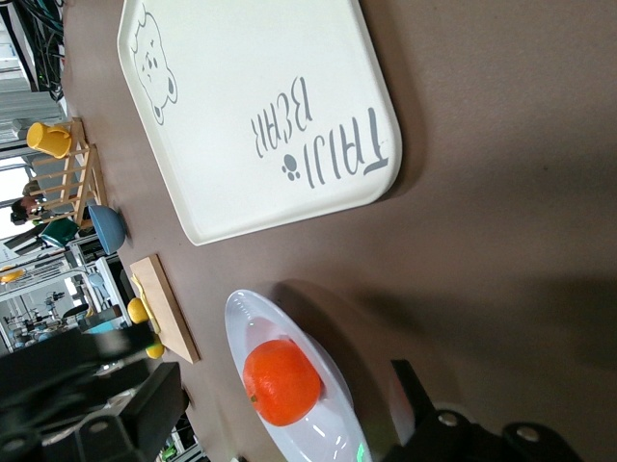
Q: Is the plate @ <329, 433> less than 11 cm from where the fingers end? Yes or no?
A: no
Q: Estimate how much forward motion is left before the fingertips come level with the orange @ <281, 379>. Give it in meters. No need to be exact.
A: 0.14 m
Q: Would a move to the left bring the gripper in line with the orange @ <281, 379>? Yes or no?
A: yes
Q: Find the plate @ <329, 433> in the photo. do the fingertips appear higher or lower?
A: higher
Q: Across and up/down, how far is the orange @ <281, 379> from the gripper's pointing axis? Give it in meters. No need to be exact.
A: left by 0.01 m, down by 0.08 m
